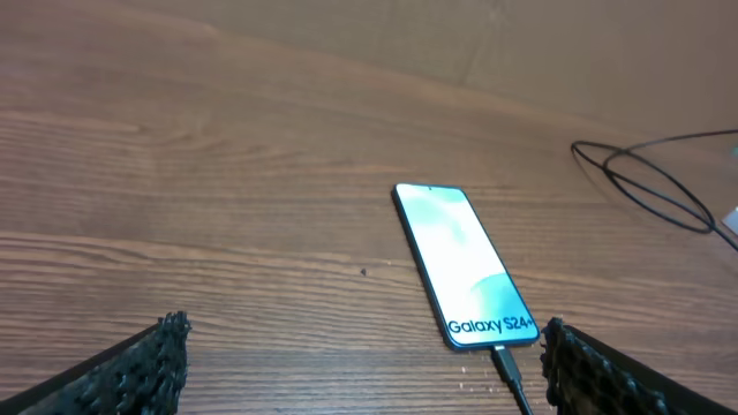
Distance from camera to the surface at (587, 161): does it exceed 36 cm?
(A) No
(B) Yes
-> (B)
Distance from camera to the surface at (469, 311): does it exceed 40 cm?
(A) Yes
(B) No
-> (B)
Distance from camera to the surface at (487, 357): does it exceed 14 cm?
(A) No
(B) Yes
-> (B)
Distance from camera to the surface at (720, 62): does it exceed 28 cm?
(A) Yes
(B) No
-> (A)
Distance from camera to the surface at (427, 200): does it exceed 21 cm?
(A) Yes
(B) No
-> (A)
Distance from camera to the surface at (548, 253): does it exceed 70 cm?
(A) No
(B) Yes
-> (A)
